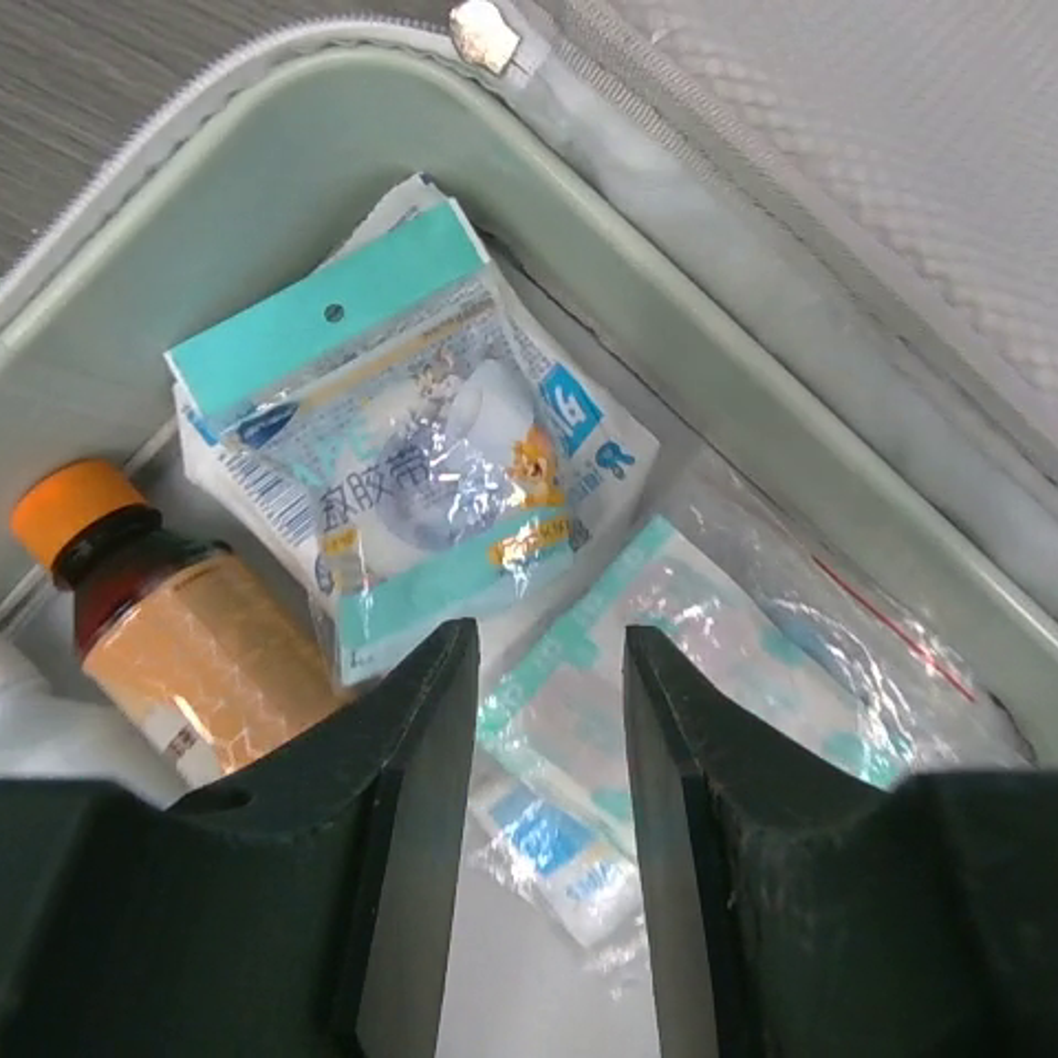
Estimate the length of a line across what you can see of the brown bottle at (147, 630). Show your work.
True span ≈ 4.1 cm
Opposite edges: (95, 677), (232, 556)
Span in pixels = √((232 - 95)² + (677 - 556)²) = 183 px
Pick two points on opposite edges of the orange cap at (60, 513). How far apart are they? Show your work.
True span ≈ 2.8 cm
Opposite edges: (20, 540), (121, 473)
Span in pixels = √((121 - 20)² + (540 - 473)²) = 121 px
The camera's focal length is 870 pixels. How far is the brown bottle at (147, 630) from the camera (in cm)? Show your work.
Depth = focal length × true span / span in pixels = 870 × 4.1 / 183 = 19.5 cm
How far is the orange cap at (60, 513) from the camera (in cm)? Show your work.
Depth = focal length × true span / span in pixels = 870 × 2.8 / 121 = 20.1 cm
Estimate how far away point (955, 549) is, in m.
0.157
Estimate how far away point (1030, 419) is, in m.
0.140
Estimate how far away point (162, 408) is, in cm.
22.3
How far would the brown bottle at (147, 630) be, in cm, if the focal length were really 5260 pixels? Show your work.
Depth = focal length × true span / span in pixels = 5260 × 4.1 / 183 = 117.8 cm
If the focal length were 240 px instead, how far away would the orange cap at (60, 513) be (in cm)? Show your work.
Depth = focal length × true span / span in pixels = 240 × 2.8 / 121 = 5.6 cm
